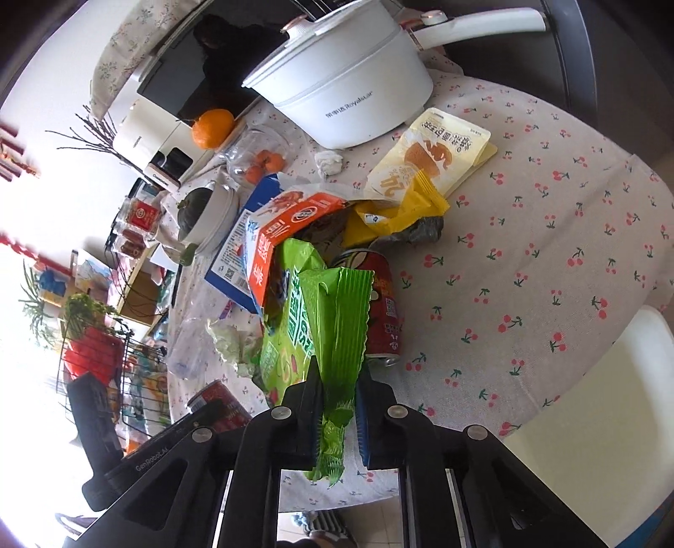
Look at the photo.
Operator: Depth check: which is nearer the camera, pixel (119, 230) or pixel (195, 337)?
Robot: pixel (195, 337)
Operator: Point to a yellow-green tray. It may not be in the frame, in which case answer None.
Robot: None
